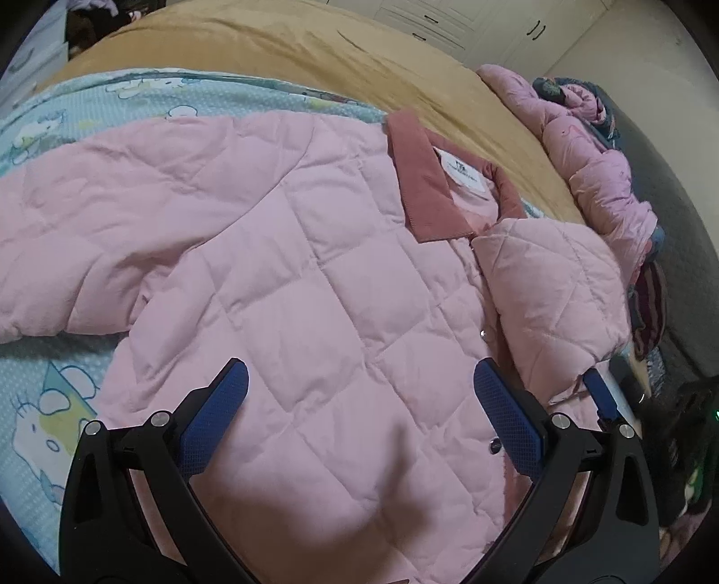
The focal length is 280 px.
Prompt: Which is closer to the camera if you compare the surface at [553, 98] and the surface at [265, 220]?
Response: surface at [265, 220]

Prompt: Find the depth of the surface at [286, 215]. Use centimetres.
Response: 18.4

Prompt: How far does the camera sit from the surface at [470, 455], in centimetres?
Response: 16.9

Prompt: How much distance separates the camera from the surface at [388, 55], in centimetres?
Response: 56.5

Prompt: Given 11 cm, is the surface at [376, 168] nearer the camera than that? Yes or no?
Response: no

Prompt: Estimate the distance from the camera to the surface at [248, 453]. Use centimetres.
Response: 11.7

Prompt: Work out how far the surface at [248, 453] is from the surface at [553, 98]. Use centimetres.
Response: 161.0

